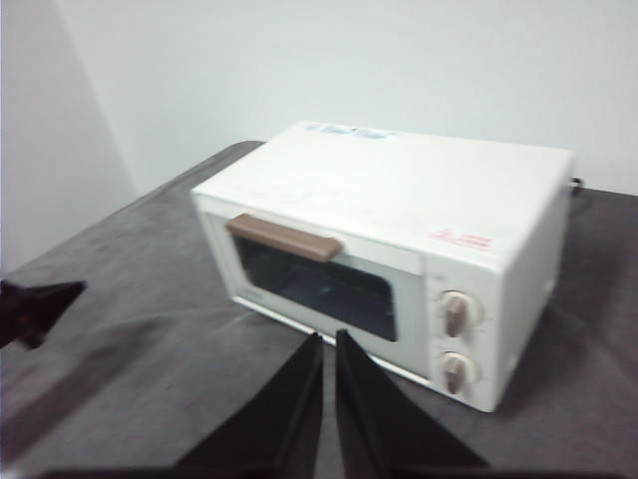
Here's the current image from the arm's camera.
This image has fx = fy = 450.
Which of the surface at (143, 124) or the surface at (427, 233) is the shorter distance from the camera?
The surface at (427, 233).
Please tell me the depth of the surface at (84, 187) as seen from the camera. Use metres. Roughly is fine.
1.4 metres.
As seen in the photo, which lies farther from the camera: the surface at (13, 37) or the surface at (111, 161)?
The surface at (111, 161).
Is the surface at (2, 238) nearer to the camera than the surface at (521, 73), or the other way round?
The surface at (521, 73).
